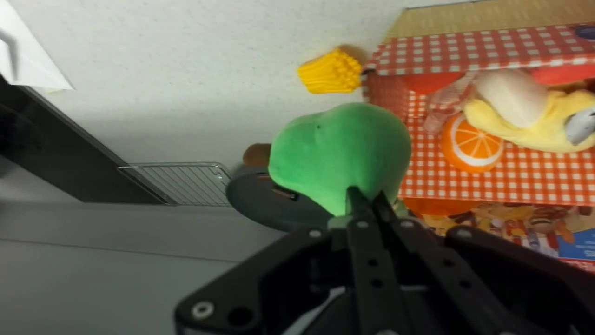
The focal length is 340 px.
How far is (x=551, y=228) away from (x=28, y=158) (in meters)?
0.955

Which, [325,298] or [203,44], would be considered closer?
[325,298]

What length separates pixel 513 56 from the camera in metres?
0.204

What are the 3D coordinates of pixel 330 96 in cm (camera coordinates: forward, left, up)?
(39.9, -3.7, 8.4)

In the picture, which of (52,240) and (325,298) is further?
(52,240)

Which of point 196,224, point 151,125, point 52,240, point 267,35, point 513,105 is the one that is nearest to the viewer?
point 513,105

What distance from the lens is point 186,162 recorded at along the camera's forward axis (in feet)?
2.014

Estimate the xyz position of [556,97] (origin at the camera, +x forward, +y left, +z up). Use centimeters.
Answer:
(26.6, -20.1, 5.5)

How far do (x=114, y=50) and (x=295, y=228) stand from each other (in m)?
0.443

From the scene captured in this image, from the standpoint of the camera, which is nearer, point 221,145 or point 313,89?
point 313,89

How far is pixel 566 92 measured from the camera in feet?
0.883

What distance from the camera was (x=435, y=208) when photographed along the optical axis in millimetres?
423

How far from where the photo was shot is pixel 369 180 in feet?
0.523

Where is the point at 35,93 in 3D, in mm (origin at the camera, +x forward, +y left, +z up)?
(534, 411, 117)

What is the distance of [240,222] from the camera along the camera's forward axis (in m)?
0.763

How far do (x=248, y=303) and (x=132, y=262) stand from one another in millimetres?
803

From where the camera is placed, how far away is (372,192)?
157 mm

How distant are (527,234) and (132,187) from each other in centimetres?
73.8

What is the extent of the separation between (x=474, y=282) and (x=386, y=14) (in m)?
0.268

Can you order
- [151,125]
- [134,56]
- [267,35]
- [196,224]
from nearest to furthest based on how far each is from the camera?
[267,35], [134,56], [151,125], [196,224]

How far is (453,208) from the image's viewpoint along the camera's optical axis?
0.419 m

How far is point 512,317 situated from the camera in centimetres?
7.6

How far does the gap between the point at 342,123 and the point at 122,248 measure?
31.83 inches
